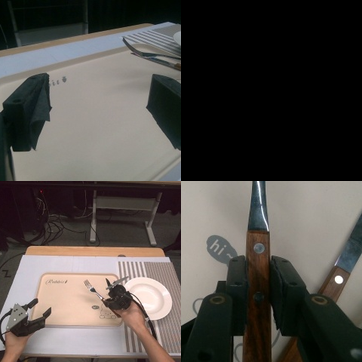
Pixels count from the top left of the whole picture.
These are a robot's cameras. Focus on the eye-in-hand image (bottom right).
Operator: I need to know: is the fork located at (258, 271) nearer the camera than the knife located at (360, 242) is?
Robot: yes
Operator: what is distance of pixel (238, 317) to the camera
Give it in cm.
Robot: 7.5 cm
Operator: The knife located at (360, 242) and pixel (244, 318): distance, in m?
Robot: 0.121 m
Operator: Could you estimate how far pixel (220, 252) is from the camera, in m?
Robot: 0.150 m
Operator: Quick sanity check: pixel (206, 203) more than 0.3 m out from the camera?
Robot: no
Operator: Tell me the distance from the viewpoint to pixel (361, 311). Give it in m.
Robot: 0.143 m
